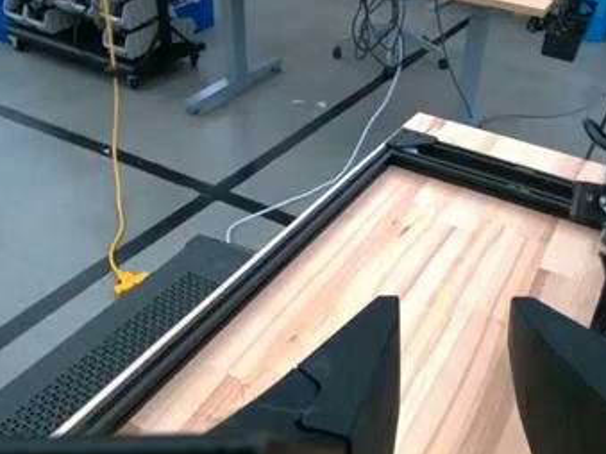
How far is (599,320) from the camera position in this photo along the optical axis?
0.476 m

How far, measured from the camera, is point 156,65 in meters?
3.187

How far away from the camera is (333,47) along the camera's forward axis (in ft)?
12.031

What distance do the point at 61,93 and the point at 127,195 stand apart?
1.016 m

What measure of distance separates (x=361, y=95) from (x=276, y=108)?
478mm

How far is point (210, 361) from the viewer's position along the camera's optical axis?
54.6 cm

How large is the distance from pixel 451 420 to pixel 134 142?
2.410 metres

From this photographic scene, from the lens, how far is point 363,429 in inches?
2.74

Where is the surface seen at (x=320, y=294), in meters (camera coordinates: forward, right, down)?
(0.615, 0.021, 0.070)

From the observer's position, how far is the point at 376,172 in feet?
2.642

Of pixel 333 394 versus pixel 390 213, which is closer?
pixel 333 394

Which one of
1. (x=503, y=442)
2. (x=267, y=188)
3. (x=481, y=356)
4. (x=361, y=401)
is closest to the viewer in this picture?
(x=361, y=401)

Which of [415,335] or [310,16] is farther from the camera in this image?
[310,16]

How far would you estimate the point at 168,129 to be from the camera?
277.3cm

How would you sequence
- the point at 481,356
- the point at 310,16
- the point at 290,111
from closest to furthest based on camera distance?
the point at 481,356
the point at 290,111
the point at 310,16

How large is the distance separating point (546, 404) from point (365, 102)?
3041mm

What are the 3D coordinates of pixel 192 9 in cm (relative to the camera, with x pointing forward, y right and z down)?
(355.0, -62.8, -127.6)

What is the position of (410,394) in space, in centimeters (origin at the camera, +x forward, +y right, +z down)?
(50.7, 9.6, 14.9)

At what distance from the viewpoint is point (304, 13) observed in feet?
13.602

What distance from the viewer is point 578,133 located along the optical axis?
276.8 centimetres

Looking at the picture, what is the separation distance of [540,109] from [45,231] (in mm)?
2392

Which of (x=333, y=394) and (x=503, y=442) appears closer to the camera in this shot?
(x=333, y=394)

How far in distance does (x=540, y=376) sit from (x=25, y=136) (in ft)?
9.560
